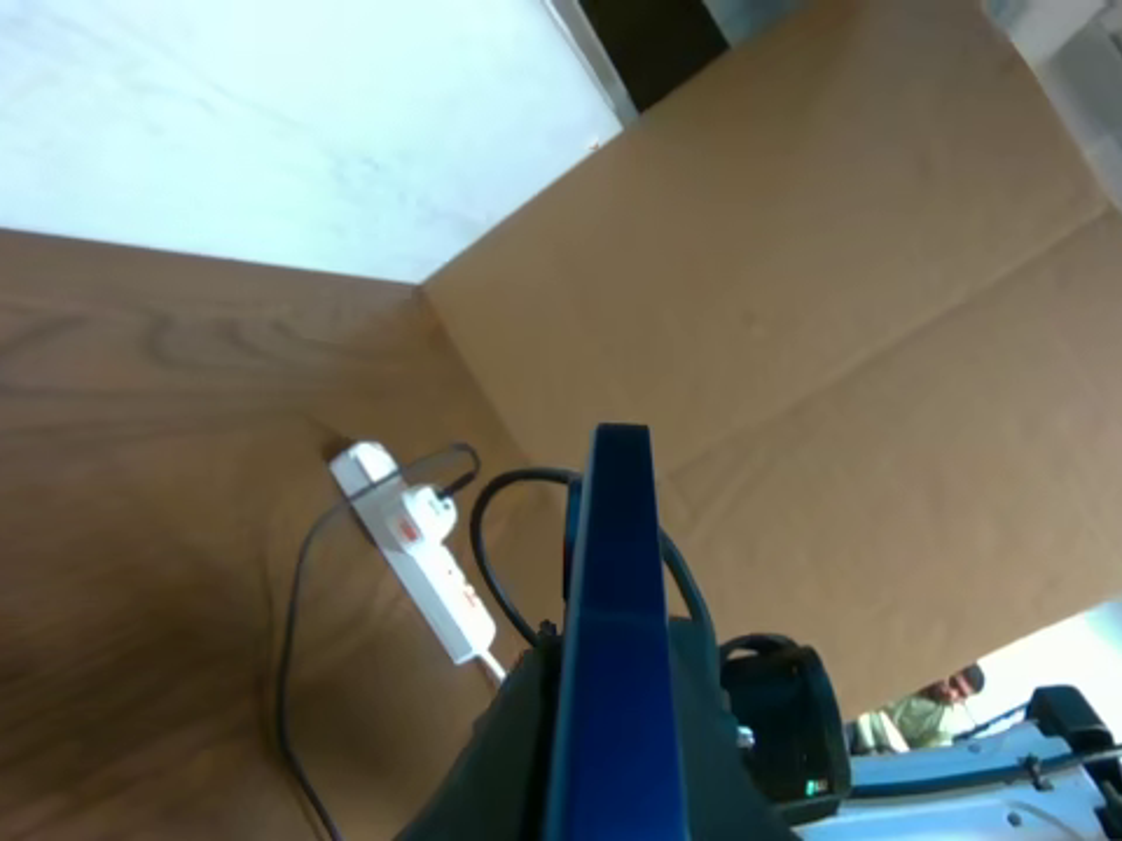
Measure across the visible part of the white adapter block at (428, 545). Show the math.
Real size ≈ 20.7 cm
Edge pixels: (362, 442), (489, 641)
Apparent size = √((489 − 362)² + (641 − 442)²) = 236 px
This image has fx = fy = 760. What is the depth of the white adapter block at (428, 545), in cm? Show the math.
Depth = focal length × real size / apparent size = 760 × 20.7 / 236 = 66.7 cm
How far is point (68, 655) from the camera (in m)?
0.37
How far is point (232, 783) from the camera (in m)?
0.41
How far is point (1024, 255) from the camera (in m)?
0.88
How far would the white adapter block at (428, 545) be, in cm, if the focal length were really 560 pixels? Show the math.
Depth = focal length × real size / apparent size = 560 × 20.7 / 236 = 49.1 cm
